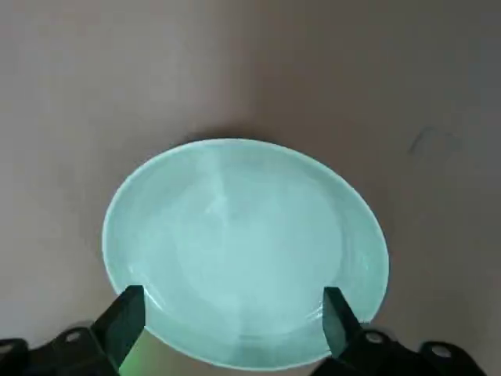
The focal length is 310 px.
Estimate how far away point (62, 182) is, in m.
0.23
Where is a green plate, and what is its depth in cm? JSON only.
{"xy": [244, 251], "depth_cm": 22.5}
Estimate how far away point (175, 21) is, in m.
0.17
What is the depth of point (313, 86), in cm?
17.7
